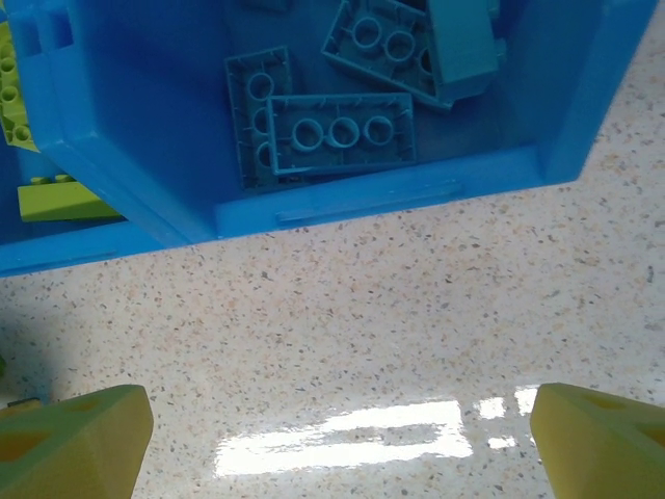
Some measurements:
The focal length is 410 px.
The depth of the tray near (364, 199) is 6.2 in.
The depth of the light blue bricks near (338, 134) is 7.0 in.
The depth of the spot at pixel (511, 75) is 6.2 in.
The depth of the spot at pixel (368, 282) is 8.5 in.
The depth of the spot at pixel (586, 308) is 7.7 in.
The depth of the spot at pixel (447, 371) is 8.4 in.
